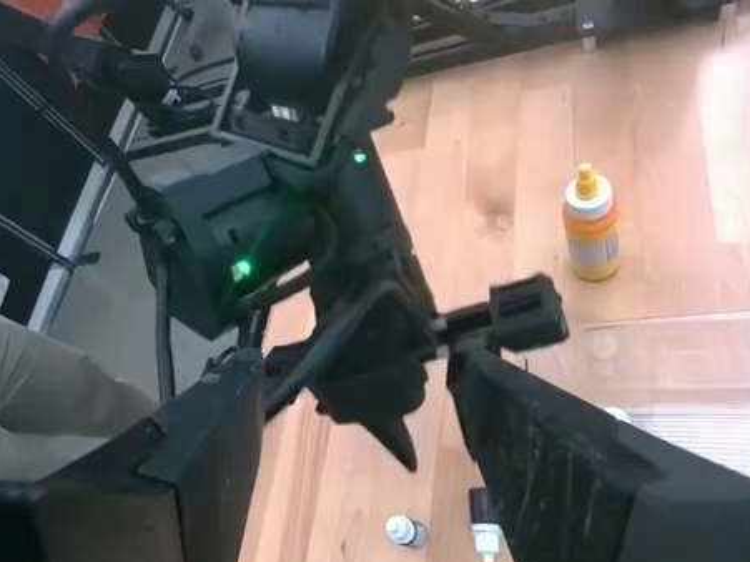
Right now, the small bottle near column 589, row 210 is 12 in from the gripper tips.
